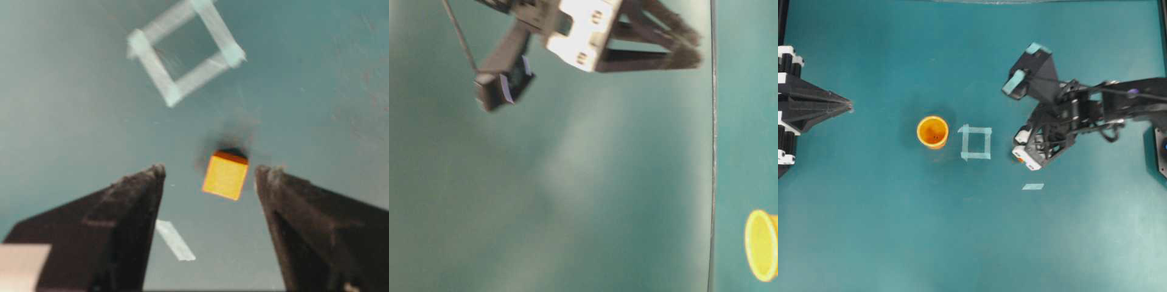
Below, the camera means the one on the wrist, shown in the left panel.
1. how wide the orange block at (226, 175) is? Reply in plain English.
Width-wise, the orange block at (226, 175) comes in at 0.027m.
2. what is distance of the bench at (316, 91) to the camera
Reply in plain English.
Seen from the camera, the bench at (316, 91) lies at a depth of 0.280m.
